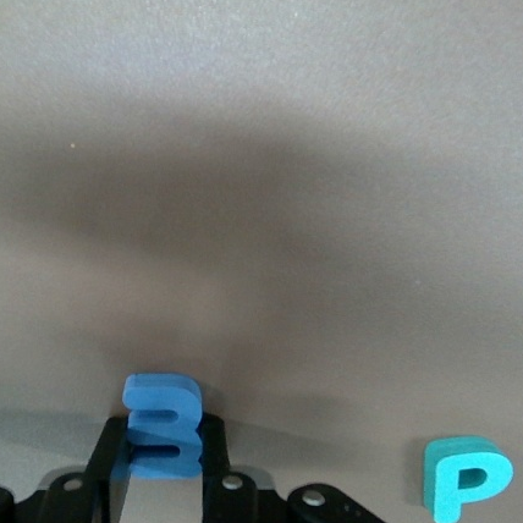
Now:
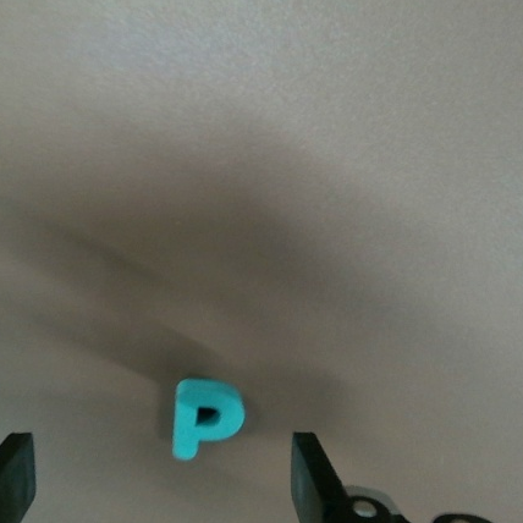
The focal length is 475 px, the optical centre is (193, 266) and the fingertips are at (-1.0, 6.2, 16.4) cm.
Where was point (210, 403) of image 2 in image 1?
[473, 463]
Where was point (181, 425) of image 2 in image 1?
[442, 491]
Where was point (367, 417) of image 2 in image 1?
out of view
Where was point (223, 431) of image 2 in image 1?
[488, 490]
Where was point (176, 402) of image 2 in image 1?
[432, 467]
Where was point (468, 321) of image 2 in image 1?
out of view
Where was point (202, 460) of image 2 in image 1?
[467, 522]
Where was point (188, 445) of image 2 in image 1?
[451, 509]
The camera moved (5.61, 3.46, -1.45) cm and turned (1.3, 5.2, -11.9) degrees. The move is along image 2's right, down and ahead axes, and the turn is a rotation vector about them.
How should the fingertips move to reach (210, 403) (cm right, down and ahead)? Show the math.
Match in image 1: (473, 463)
Lens distortion: small
Without the rotation = (473, 463) rotated by (-1.3, -5.2, 11.9) degrees = (375, 514)
Shift in x = 375 − 210 = 165 px
Pixels from centre = 375 − 193 = 182 px
Depth = (focal length × move right − pixels from centre × move ahead) / shift = (475 × 5.61 − 182 × (-1.45)) / 165 = (2664.75 − (-263.9)) / 165 = 2928.65 / 165 = 17.7 cm
Right of the camera = (x − centre x) × depth / focal length = (210 − 193) × 17.7 / 475 = 0.6 cm
Down from the camera = (y − centre y) × depth / focal length = (403 − 266) × 17.7 / 475 = 5.1 cm
From the fingertips = (right, down, depth) − fingertips = (0.6, 5.1, 17.7) − (-1.0, 6.2, 16.4) = (1.6, -1.1, 1.3) cm
Between the fingers? maybe
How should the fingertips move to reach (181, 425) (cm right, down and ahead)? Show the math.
Match in image 1: (442, 491)
Lens distortion: small
Without the rotation = (442, 491) rotated by (-1.3, -5.2, 11.9) degrees = (342, 537)
Shift in x = 342 − 181 = 161 px
Pixels from centre = 342 − 193 = 149 px
Depth = (focal length × move right − pixels from centre × move ahead) / shift = (475 × 5.61 − 149 × (-1.45)) / 161 = (2664.75 − (-216.05)) / 161 = 2880.8 / 161 = 17.9 cm
Right of the camera = (x − centre x) × depth / focal length = (181 − 193) × 17.9 / 475 = -0.5 cm
Down from the camera = (y − centre y) × depth / focal length = (425 − 266) × 17.9 / 475 = 6.0 cm
From the fingertips = (right, down, depth) − fingertips = (-0.5, 6.0, 17.9) − (-1.0, 6.2, 16.4) = (0.5, -0.2, 1.5) cm
Between the fingers? maybe
